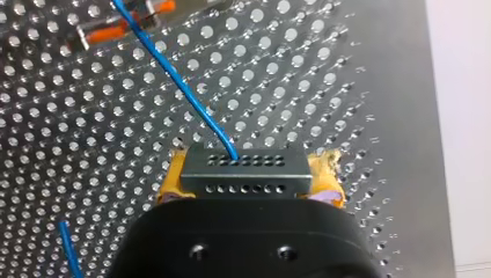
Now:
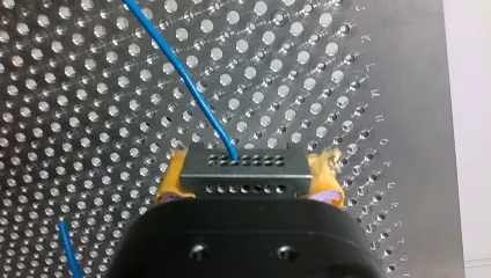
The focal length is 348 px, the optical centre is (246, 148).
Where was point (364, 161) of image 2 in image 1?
[357, 159]
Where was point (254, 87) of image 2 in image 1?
[252, 89]
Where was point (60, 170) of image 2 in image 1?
[67, 168]
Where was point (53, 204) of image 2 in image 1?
[60, 201]
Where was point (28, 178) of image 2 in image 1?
[36, 176]
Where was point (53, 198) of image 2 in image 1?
[60, 195]
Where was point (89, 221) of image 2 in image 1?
[94, 218]
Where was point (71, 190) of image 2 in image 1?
[77, 187]
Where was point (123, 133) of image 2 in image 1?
[127, 133]
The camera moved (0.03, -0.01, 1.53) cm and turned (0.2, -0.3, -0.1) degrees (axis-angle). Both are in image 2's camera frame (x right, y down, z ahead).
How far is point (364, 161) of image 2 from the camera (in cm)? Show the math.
Same point in image 1: (357, 159)
Lens distortion: small
Corrected for the turn = (357, 159) rotated by (-0.2, 0.3, 0.1) degrees = (359, 160)
Disparity in x = 359 - 364 = -5 px, too small to triangulate
Depth ≈ 30.6 cm
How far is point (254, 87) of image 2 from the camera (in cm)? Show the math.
Same point in image 1: (252, 89)
Lens distortion: small
Corrected for the turn = (252, 89) rotated by (-0.2, 0.3, 0.1) degrees = (254, 90)
Disparity in y = 90 - 87 = 3 px, too small to triangulate
Depth ≈ 28.7 cm
